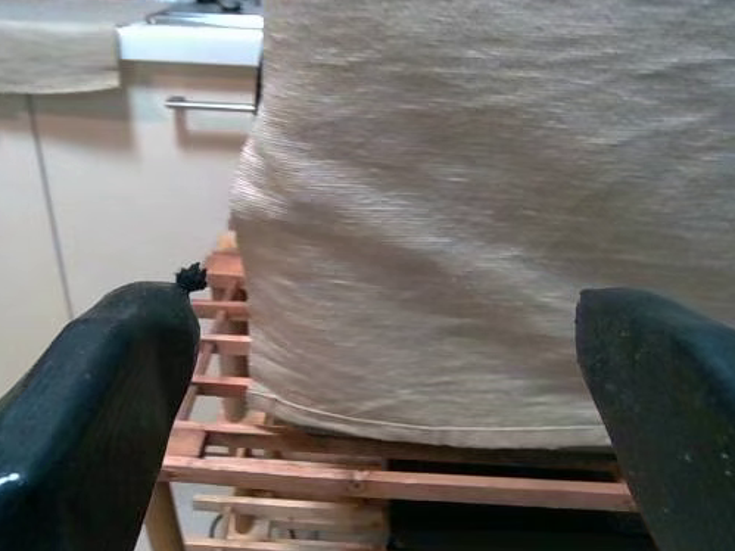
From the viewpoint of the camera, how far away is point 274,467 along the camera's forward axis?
0.37 meters

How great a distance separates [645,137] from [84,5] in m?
0.87

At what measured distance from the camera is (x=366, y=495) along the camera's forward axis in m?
0.37

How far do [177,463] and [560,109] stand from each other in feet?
0.94

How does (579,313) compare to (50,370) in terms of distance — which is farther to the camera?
(579,313)

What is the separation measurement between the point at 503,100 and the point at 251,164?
0.12 meters

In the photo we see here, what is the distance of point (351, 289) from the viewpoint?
0.30m

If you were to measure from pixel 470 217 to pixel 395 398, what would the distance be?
118 mm

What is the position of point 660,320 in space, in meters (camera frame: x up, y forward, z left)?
(-0.006, 0.081, -0.039)

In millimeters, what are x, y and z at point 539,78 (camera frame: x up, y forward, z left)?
(81, 245, -71)

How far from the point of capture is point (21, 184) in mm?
807

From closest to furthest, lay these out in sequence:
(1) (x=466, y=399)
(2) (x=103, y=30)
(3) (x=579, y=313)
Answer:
(3) (x=579, y=313), (1) (x=466, y=399), (2) (x=103, y=30)

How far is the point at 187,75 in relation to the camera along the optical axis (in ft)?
2.39

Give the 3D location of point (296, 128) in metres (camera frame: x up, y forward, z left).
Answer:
(0.066, 0.265, 0.032)

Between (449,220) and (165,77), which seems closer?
(449,220)

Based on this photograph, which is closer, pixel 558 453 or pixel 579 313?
pixel 579 313

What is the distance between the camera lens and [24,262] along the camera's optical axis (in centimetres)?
86.6

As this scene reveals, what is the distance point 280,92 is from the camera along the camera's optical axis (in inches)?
10.22

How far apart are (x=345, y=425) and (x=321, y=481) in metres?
0.05

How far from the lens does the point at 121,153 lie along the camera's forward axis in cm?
78.4

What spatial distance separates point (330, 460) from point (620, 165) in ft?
0.80

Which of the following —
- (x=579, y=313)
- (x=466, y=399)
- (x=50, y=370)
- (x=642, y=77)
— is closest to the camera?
(x=50, y=370)

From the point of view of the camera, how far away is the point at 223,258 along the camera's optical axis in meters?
0.56
